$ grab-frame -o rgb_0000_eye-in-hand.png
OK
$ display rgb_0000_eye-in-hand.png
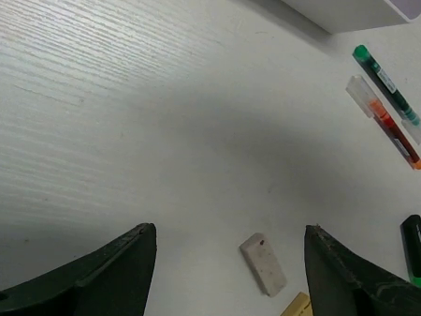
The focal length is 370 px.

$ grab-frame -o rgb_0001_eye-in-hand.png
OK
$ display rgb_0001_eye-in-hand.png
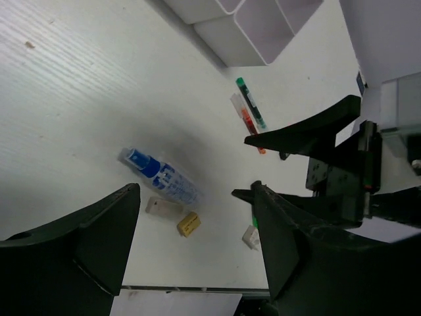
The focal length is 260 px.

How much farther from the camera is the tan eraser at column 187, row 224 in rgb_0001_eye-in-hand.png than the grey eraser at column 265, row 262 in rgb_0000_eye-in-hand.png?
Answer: 8.8 cm
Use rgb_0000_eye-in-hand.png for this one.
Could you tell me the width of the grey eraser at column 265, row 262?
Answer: Approx. 2.3 cm
